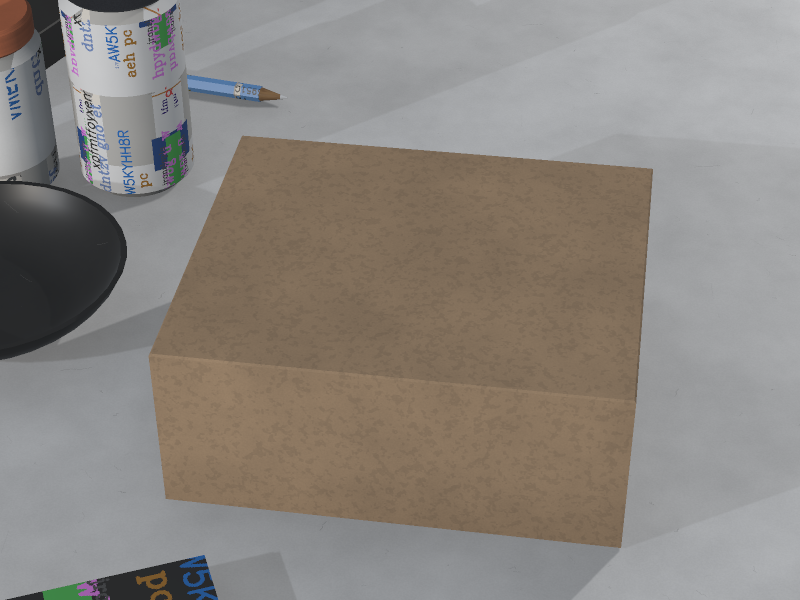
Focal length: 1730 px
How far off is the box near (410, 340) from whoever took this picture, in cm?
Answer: 71.1 centimeters
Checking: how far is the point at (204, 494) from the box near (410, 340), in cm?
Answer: 11.8 centimeters
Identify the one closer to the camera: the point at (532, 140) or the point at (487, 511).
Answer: the point at (487, 511)
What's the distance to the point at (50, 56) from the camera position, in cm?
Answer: 104.8 centimeters
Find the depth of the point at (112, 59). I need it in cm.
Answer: 88.1 centimeters
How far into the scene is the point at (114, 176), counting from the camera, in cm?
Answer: 92.6 centimeters
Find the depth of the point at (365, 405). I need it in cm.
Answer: 70.3 centimeters
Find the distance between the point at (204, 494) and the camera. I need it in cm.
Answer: 74.9 centimeters
